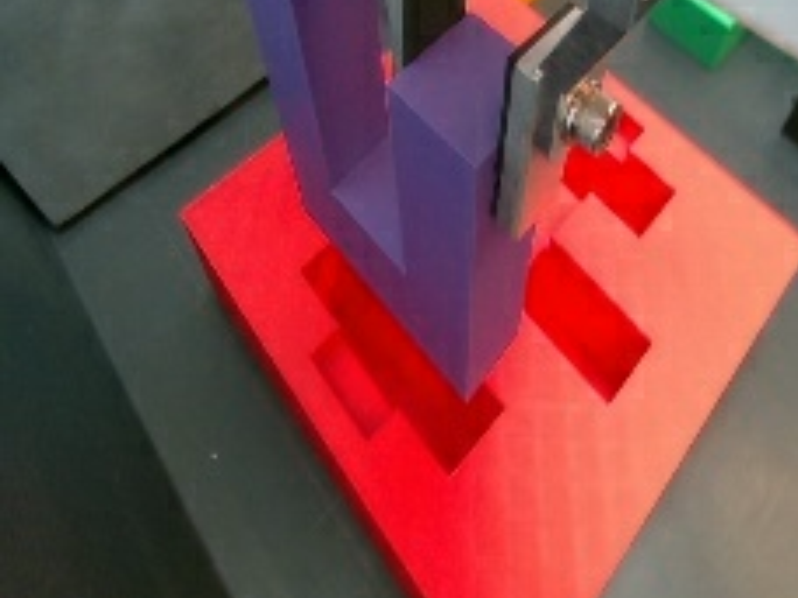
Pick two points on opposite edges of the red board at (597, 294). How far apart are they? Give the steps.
True size ~ 23.7 cm
Edges: (333, 465), (751, 195)
Size in the image = sqrt((751 - 333)**2 + (465 - 195)**2) = 498 px
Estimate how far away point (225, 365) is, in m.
0.300
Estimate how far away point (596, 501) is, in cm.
22.0
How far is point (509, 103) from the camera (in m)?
0.117
